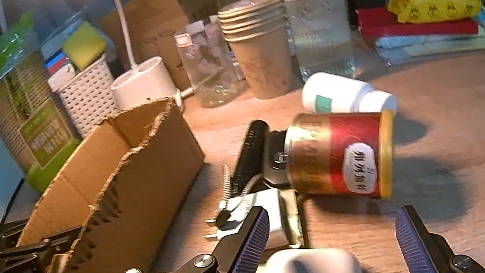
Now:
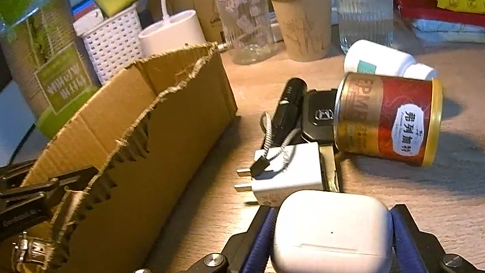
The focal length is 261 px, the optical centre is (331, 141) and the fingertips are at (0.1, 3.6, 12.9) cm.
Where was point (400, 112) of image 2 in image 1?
[348, 153]
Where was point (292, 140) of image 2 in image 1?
[252, 187]
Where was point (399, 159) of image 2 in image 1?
[359, 195]
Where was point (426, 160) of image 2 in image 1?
[384, 195]
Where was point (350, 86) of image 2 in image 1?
[299, 131]
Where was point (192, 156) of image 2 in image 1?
[164, 209]
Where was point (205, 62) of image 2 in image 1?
[163, 118]
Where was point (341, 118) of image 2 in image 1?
[293, 165]
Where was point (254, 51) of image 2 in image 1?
[220, 92]
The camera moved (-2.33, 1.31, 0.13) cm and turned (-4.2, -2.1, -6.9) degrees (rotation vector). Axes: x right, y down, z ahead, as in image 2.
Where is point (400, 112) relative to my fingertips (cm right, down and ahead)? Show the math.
In image 1: (348, 153)
Lens distortion: small
Without the rotation = (348, 153) rotated by (4.2, 2.1, 6.9) degrees = (357, 136)
Disparity in x = 357 - 400 = -43 px
Pixels from centre = 357 - 331 = 26 px
Depth = (focal length * move right - pixels from centre * move ahead) / disparity = (261 * (-2.33) - 26 * 0.13) / (-43) = (-608.13 - 3.38) / (-43) = -611.51 / (-43) = 14.2 cm
Right of the camera = (x - centre x) * depth / focal length = (400 - 331) * 14.2 / 261 = 3.8 cm
Down from the camera = (y - centre y) * depth / focal length = (112 - 141) * 14.2 / 261 = -1.6 cm
Offset = (right, down, depth) - fingertips = (3.8, -1.6, 14.2) - (0.1, 3.6, 12.9) = (3.7, -5.2, 1.3) cm
Between the fingers? no
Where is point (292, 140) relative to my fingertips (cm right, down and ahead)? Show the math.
In image 1: (252, 187)
Lens distortion: small
Without the rotation = (252, 187) rotated by (4.2, 2.1, 6.9) degrees = (259, 158)
Disparity in x = 259 - 292 = -33 px
Pixels from centre = 259 - 331 = -72 px
Depth = (focal length * move right - pixels from centre * move ahead) / disparity = (261 * (-2.33) - (-72) * 0.13) / (-33) = (-608.13 - (-9.36)) / (-33) = -598.77 / (-33) = 18.1 cm
Right of the camera = (x - centre x) * depth / focal length = (292 - 331) * 18.1 / 261 = -2.7 cm
Down from the camera = (y - centre y) * depth / focal length = (140 - 141) * 18.1 / 261 = -0.1 cm
Offset = (right, down, depth) - fingertips = (-2.7, -0.1, 18.1) - (0.1, 3.6, 12.9) = (-2.8, -3.7, 5.2) cm
Between the fingers? no
